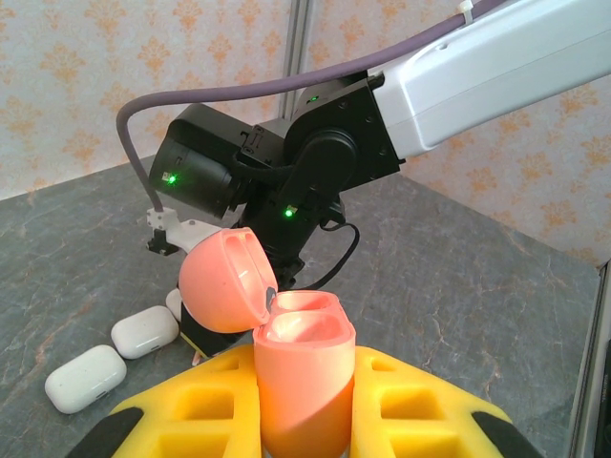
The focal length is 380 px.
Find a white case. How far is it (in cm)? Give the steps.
Position in the image: (94, 372)
Opposite edges: (73, 359), (98, 398)
Span in the image = sqrt((98 - 73)**2 + (398 - 359)**2) = 46 px
Actual span ~ 4.2 cm
Depth = focal length * actual span / span in the image = 380 * 4.2 / 46 = 34.7 cm
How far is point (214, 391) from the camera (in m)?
0.069
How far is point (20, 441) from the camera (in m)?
0.294
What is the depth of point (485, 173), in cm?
70.8
